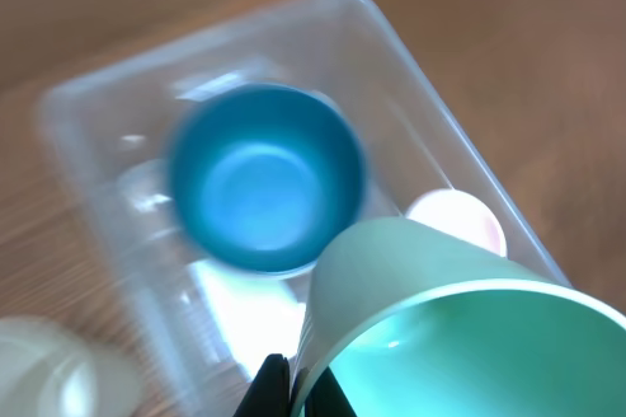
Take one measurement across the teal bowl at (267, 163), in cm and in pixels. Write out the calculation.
Actual size ≈ 16.3 cm
Edges: (197, 242), (331, 108)
Size in the image = √((331 − 197)² + (242 − 108)²) = 190 px
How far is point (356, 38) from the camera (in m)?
0.40
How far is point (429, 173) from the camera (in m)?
0.46
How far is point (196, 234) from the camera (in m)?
0.34
